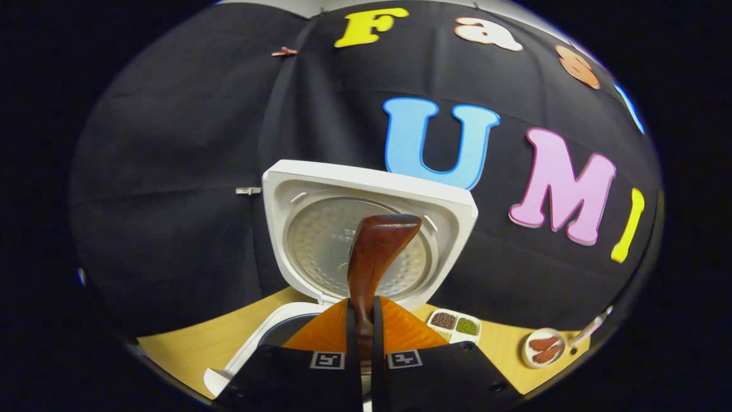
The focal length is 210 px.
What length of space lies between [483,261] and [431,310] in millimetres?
221

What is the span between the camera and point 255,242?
70.1cm

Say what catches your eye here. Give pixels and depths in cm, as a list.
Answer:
- lid (311,191): 20.0 cm

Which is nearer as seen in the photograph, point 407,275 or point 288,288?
point 407,275

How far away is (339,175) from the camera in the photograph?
19.0 cm

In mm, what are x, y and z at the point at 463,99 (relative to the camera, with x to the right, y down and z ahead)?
(281, -347, 445)

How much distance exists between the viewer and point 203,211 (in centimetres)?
69.3

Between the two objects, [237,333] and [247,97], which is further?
[247,97]

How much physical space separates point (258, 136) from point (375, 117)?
0.415 m

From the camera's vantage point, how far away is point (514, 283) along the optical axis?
44.3 centimetres

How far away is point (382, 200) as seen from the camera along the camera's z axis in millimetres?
191

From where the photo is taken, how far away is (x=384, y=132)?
54.6 cm

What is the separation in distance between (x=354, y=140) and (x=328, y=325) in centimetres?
57.2

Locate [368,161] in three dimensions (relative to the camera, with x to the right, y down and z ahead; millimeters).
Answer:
(9, -147, 577)

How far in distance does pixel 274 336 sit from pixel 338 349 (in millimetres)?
218

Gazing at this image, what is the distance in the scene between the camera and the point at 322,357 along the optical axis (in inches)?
2.29

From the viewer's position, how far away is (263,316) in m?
0.387

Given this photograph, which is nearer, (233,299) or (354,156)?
(354,156)
